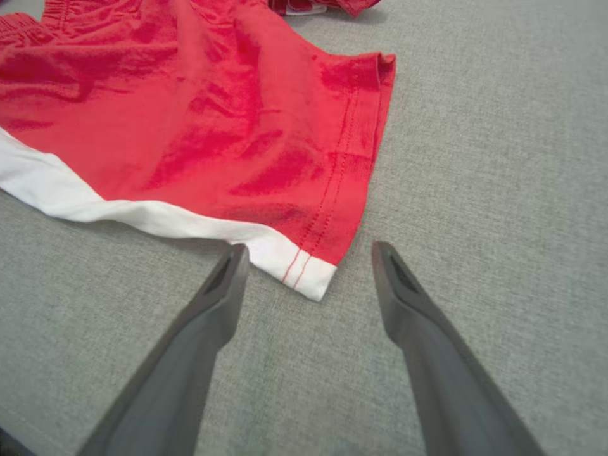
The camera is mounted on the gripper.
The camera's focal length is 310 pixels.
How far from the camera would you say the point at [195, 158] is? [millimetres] Its depth is about 157mm.
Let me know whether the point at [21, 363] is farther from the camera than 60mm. yes
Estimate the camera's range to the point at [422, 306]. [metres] Looks like 0.077m.
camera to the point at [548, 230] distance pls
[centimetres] Somewhere near 13.3cm.
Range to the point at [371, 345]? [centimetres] Its depth is about 11.9cm.
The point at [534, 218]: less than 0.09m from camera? no
